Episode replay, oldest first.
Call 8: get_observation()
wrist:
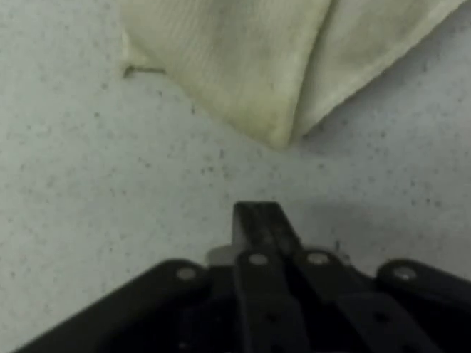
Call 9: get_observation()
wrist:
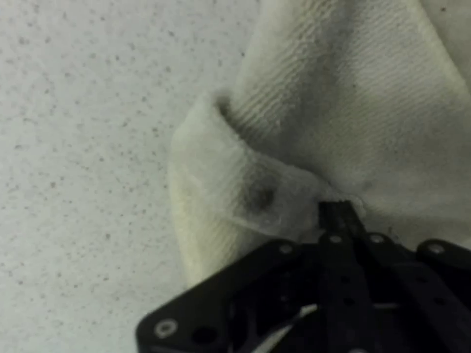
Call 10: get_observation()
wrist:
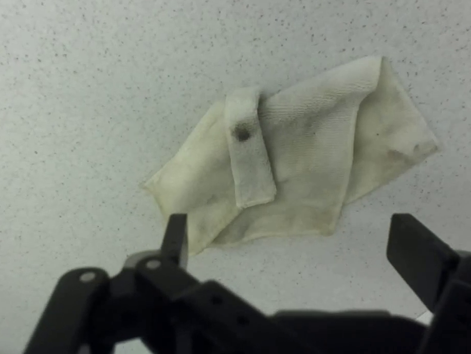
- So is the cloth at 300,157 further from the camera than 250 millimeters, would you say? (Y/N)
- Y
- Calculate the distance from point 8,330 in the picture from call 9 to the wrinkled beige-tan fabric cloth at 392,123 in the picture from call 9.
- Around 229 millimeters, point to point.
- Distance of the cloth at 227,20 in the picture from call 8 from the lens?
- About 181 millimeters.
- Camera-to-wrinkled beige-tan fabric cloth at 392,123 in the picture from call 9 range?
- Maybe 149 millimeters.
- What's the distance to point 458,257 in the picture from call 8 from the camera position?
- Approximately 241 millimeters.
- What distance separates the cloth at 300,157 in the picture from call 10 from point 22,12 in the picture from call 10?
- It comes to 237 millimeters.
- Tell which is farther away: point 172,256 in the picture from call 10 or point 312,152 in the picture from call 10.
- Probably point 312,152 in the picture from call 10.
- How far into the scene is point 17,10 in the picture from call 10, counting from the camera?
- The camera is 264 millimeters from point 17,10 in the picture from call 10.
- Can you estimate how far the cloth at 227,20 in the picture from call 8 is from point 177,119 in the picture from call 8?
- 40 millimeters
